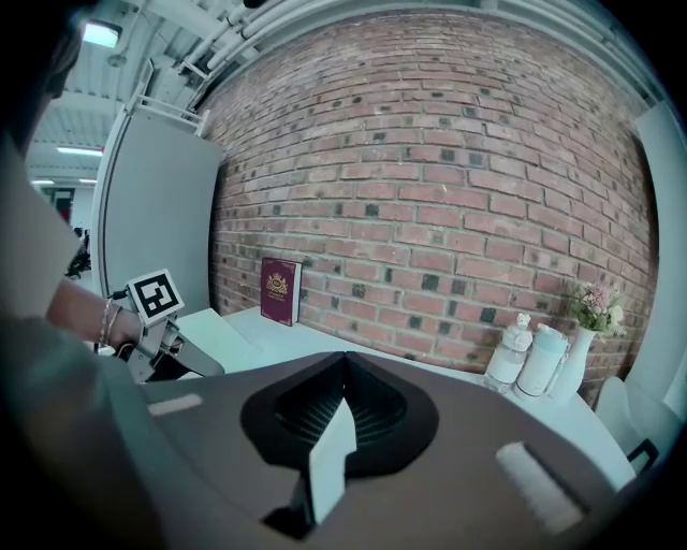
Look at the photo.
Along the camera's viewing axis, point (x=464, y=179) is 0.325 metres out.
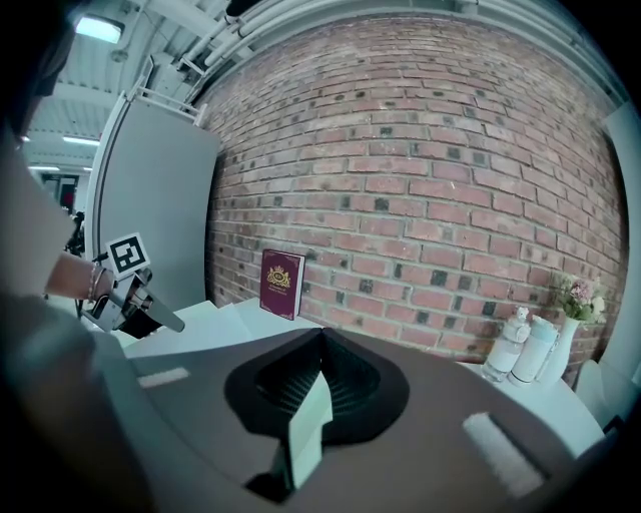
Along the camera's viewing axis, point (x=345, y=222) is 0.429 metres out.
